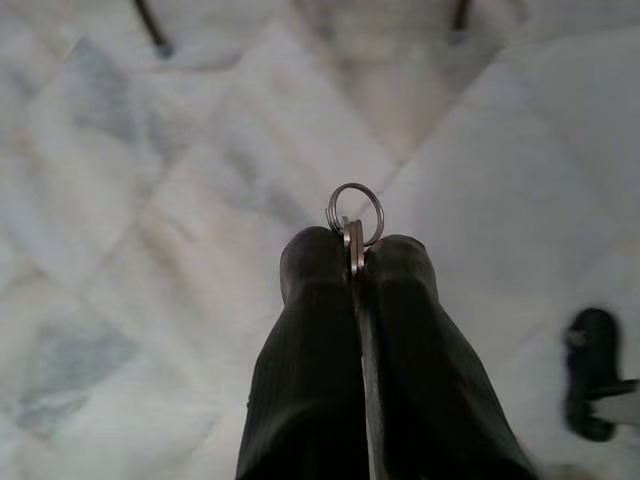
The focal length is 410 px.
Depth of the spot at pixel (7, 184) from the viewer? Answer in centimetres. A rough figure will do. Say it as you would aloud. seventy-four centimetres
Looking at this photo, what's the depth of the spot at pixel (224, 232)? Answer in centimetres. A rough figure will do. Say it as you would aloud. sixty-six centimetres
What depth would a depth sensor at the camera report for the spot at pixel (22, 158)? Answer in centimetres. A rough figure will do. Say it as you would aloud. seventy-four centimetres
